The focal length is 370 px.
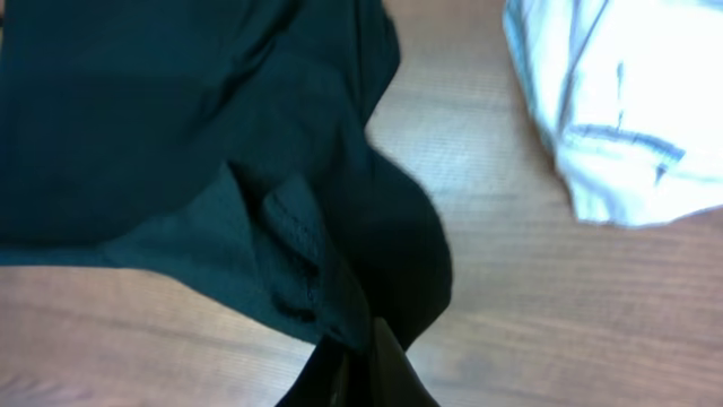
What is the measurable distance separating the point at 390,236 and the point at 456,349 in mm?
132

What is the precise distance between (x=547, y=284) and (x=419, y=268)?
12.3cm

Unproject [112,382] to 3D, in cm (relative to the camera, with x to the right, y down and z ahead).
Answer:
(-29.6, 21.8, 43.7)

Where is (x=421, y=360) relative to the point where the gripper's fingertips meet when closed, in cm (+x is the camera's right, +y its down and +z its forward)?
(6.5, 12.7, 27.8)

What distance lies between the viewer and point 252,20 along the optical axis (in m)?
0.389

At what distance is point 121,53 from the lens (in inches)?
16.40

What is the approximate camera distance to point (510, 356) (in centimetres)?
35.8

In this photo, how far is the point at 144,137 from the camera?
1.361 feet

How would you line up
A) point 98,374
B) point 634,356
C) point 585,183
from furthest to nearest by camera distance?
point 98,374
point 634,356
point 585,183

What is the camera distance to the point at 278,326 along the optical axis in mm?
390

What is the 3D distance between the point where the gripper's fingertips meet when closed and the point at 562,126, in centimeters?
26.0

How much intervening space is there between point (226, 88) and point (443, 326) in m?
0.343

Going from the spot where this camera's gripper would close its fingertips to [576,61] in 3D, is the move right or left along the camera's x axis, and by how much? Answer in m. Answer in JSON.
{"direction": "right", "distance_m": 0.159}

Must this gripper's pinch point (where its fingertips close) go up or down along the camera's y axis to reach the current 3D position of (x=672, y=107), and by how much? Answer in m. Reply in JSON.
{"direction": "up", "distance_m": 0.099}

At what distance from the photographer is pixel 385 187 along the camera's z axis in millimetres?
379

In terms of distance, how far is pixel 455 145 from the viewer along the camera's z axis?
37.5cm

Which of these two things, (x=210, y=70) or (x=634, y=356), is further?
(x=210, y=70)

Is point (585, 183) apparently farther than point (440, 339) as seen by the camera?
No

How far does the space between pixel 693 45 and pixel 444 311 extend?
28.9 cm

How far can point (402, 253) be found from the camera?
1.225 feet

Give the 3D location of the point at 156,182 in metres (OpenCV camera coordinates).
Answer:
(-0.228, -0.021, 0.411)

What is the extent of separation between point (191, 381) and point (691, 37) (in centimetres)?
55.6

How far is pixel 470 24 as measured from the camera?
376 mm

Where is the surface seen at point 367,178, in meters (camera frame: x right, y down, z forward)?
(0.010, -0.024, 0.381)

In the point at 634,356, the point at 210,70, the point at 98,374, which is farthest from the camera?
the point at 98,374

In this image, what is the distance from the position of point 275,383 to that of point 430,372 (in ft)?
0.557

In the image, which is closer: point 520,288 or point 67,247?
point 520,288
